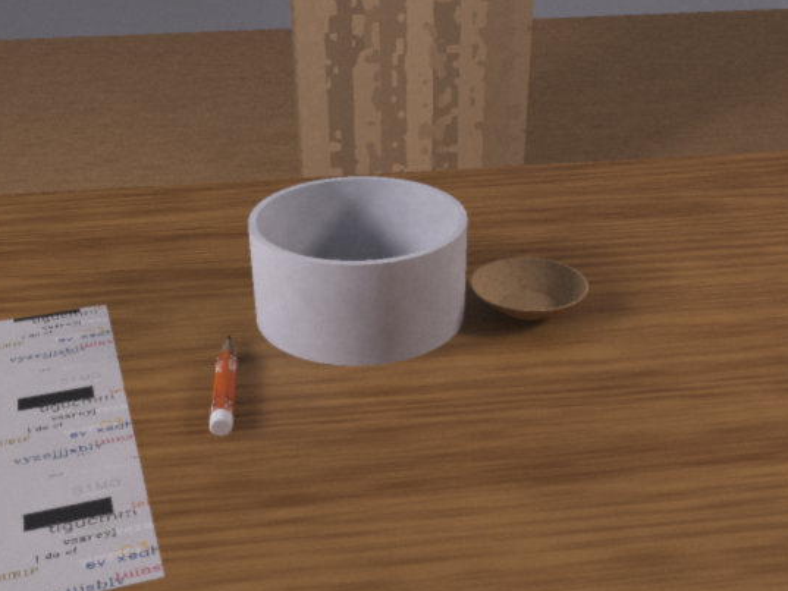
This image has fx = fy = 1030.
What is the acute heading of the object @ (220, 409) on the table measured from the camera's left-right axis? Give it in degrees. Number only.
85
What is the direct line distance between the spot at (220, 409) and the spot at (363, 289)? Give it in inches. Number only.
4.6
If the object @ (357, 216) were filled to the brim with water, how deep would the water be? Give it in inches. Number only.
2.6
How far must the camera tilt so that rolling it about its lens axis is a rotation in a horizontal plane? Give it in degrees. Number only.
62
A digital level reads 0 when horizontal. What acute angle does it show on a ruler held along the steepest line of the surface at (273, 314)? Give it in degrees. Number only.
90
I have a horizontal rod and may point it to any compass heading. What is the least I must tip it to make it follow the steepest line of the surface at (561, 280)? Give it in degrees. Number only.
40
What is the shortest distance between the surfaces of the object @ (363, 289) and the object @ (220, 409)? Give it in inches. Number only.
0.9
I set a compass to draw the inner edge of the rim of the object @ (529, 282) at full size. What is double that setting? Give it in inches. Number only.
3.1
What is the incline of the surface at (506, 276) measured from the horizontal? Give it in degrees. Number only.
39
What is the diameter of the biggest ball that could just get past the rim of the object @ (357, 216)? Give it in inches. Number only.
5.4
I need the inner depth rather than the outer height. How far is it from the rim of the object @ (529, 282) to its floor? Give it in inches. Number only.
0.7
